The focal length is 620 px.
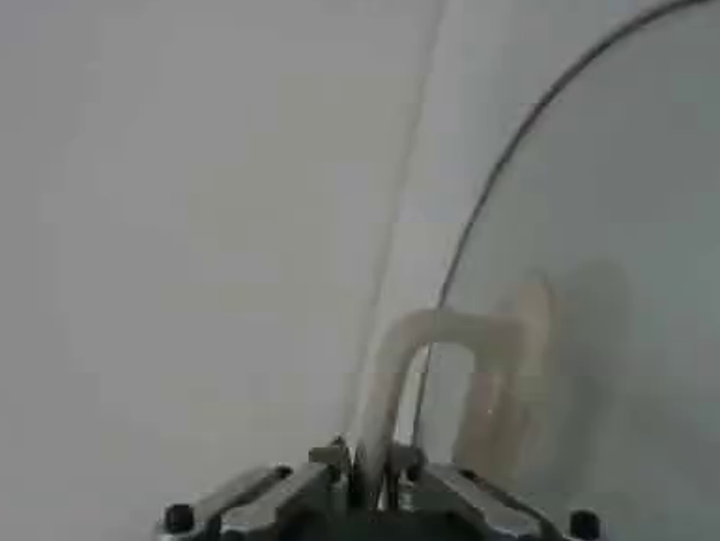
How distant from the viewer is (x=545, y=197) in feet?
0.862

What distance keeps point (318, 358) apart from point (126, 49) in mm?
282

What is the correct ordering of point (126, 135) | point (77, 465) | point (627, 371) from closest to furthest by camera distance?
point (627, 371) → point (126, 135) → point (77, 465)

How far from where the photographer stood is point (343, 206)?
50.0cm

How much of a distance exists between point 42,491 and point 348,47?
17.62 inches

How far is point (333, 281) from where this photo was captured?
51.2 centimetres

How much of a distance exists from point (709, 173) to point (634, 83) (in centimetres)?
5.5

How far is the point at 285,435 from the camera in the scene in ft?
1.760

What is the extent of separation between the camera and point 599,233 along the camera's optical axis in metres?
0.220

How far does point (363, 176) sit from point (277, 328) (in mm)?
143

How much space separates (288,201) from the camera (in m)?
0.492

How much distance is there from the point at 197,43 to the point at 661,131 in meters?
0.356

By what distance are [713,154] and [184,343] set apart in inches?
16.51

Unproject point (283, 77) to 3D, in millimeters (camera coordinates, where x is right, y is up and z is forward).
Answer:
(-59, 145, 470)

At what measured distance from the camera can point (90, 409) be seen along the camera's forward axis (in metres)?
0.503

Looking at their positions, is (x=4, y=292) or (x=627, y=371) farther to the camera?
(x=4, y=292)

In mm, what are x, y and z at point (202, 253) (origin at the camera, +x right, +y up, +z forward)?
(-126, 13, 490)

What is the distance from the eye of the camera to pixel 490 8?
1.199ft

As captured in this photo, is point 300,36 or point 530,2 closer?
point 530,2

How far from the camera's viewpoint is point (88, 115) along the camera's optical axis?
453 mm

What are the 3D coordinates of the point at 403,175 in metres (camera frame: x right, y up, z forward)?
(0.033, 0.075, 0.494)

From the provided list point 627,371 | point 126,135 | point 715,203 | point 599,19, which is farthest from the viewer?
point 126,135
